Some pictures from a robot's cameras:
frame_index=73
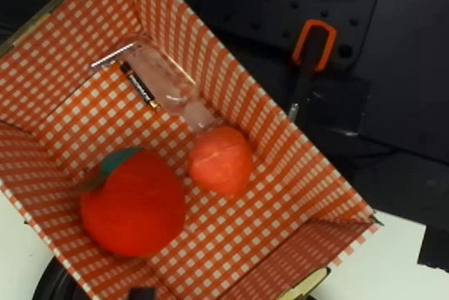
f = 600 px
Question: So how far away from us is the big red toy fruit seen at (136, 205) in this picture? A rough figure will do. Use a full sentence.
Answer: The big red toy fruit seen at (136, 205) is at a depth of 429 millimetres.

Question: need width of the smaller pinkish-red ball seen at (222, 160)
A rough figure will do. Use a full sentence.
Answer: From the image, the width of the smaller pinkish-red ball seen at (222, 160) is estimated at 49 millimetres.

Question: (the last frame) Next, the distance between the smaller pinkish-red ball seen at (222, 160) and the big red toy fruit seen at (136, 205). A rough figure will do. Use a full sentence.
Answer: A string stretched from the smaller pinkish-red ball seen at (222, 160) to the big red toy fruit seen at (136, 205) would measure 74 millimetres.

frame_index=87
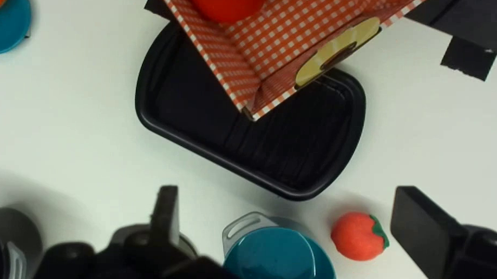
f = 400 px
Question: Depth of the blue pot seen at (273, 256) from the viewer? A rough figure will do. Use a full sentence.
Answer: In this image, the depth of the blue pot seen at (273, 256) is roughly 406 millimetres.

